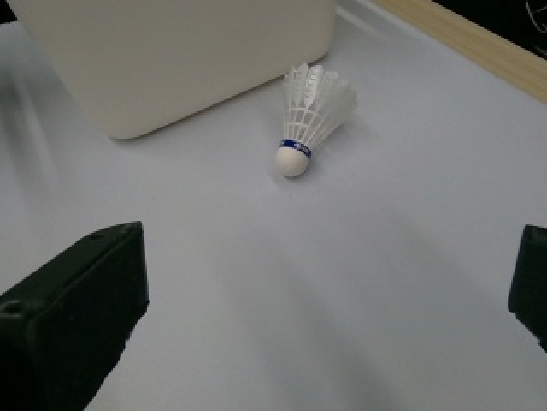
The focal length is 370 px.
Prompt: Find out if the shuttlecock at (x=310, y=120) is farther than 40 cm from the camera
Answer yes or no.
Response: No

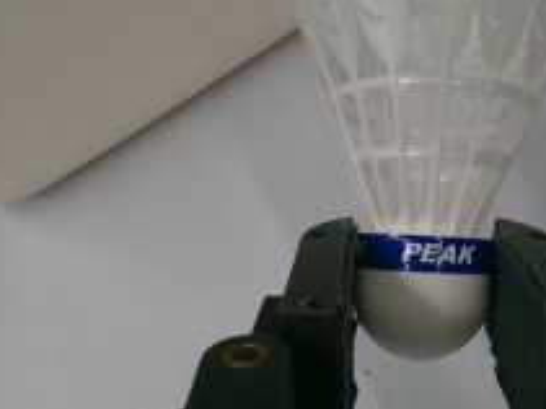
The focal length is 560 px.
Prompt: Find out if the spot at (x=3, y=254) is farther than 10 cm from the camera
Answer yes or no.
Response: Yes

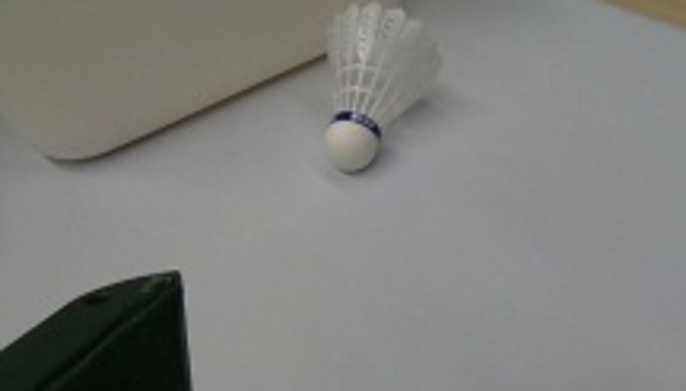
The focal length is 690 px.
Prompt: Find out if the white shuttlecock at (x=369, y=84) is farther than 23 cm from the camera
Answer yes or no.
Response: Yes

